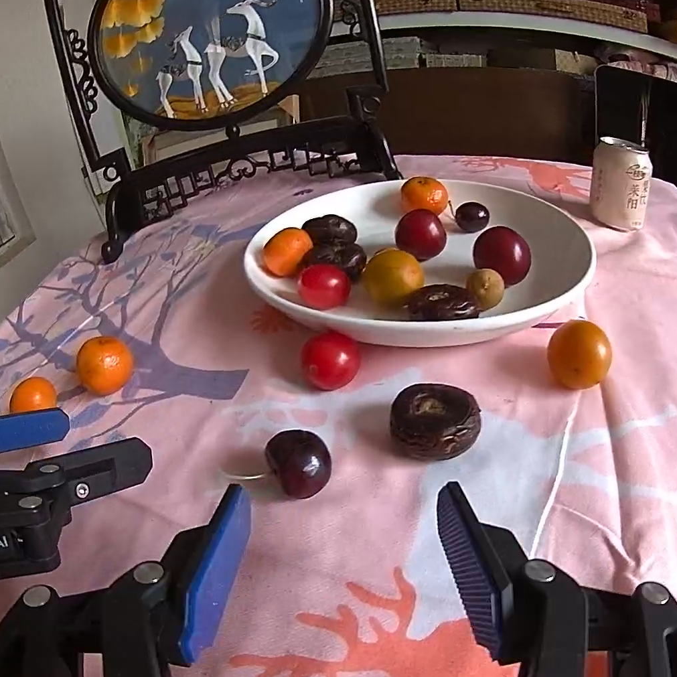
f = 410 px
the wrinkled dark brown flattened fruit @ column 435, row 420_width (cm):
4.0
the glossy red plum @ column 329, row 360 grip opening (cm):
3.2
distance from the wide white ceramic dish @ column 577, row 245 to the smooth orange round fruit @ column 578, row 353 (cm):
12.0
the glossy red plum @ column 329, row 360–the wrinkled dark brown flattened fruit @ column 435, row 420 distance (cm):
6.6
